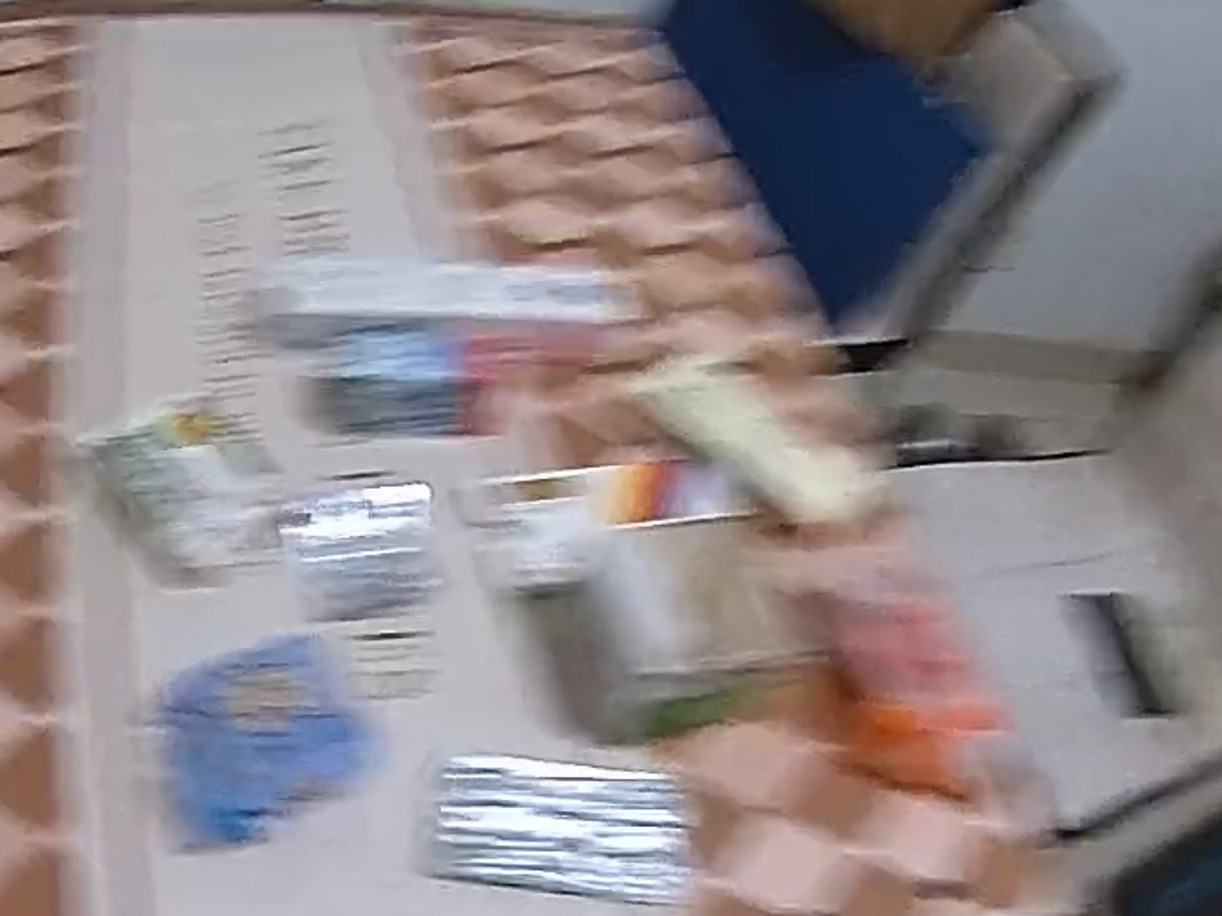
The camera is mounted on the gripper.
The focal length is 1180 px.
toward the silver foil wrapper, the camera-relative depth direction for the blue box located at (825,130): closer
The blue packet, as compared with the blue box located at (825,130), is found further to the left in the image.
The depth of the blue box located at (825,130) relative to the blue packet, from the camera's perspective: farther.
The vertical direction in the picture that takes the blue packet to the blue box located at (825,130) is up.
Which way the blue packet moves to reach the silver foil wrapper, left or right in the image: right.
